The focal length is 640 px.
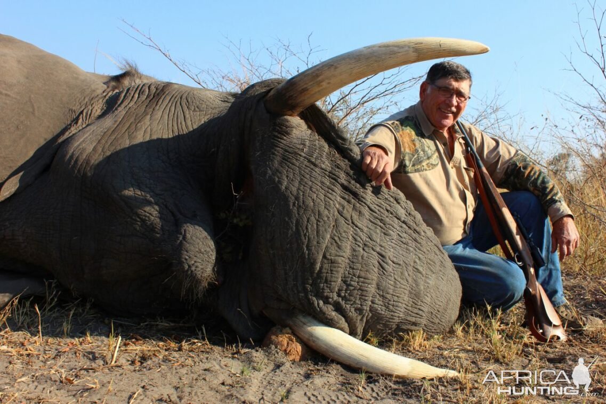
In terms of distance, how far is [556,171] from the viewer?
7812mm

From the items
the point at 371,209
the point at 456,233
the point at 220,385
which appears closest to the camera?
the point at 220,385

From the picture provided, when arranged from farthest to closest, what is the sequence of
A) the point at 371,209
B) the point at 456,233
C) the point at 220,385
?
the point at 456,233, the point at 371,209, the point at 220,385

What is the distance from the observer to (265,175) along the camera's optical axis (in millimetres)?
3377

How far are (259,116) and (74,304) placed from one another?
5.22ft

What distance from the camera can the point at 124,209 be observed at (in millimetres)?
3521

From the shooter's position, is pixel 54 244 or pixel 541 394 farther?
pixel 54 244

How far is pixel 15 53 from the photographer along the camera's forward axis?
14.9 feet

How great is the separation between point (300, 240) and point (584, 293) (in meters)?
2.80

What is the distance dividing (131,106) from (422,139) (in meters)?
1.92

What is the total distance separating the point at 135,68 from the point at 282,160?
1.96m

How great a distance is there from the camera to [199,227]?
11.2ft

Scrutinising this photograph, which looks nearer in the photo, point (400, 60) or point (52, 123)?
point (400, 60)

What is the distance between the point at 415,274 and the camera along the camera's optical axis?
11.3 ft

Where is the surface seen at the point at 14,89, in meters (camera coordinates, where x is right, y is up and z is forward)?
(-1.94, 0.75, 4.29)

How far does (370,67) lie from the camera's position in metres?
3.20

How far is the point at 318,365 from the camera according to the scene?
3211 millimetres

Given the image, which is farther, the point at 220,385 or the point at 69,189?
the point at 69,189

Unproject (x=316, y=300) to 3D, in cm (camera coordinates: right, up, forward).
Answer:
(7, -50, 323)

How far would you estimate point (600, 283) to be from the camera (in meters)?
5.15

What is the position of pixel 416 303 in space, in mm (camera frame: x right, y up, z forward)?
(614, -547, 3453)

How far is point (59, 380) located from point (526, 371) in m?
2.26

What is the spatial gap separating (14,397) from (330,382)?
1371mm
